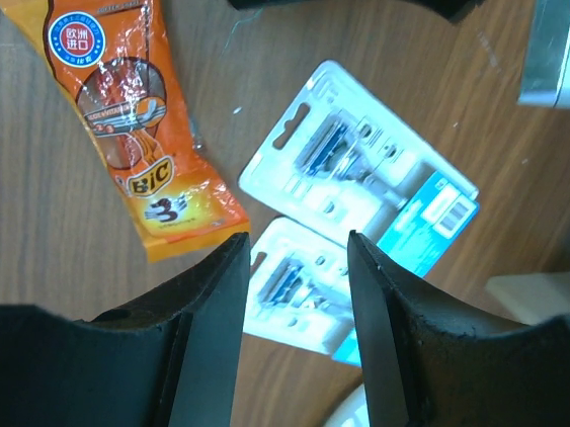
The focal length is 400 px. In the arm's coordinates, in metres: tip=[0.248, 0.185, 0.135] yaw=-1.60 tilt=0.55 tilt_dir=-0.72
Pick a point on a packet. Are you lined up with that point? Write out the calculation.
Packet: pixel (96, 28)
Spot straight below the gripper: (226, 138)
Offset right in the image ≈ -0.061 m
Offset up in the image ≈ 0.068 m
Image right, in the arm's axes = (cos(yaw), sin(yaw)) = (cos(-1.60), sin(-1.60)) = (-0.029, -1.000)
Image up, in the arm's axes = (-sin(yaw), cos(yaw)) = (1.000, -0.029)
Move = offset right × image right + offset up × image up = -0.061 × (-0.029, -1.000) + 0.068 × (1.000, -0.029) = (0.070, 0.059) m
Goal = tip + move = (0.248, 0.185) + (0.070, 0.059) = (0.318, 0.244) m
Distance to move = √(0.070² + 0.059²) = 0.092 m
Lined up (within 0.02 m)? 0.092 ≥ 0.02, so no
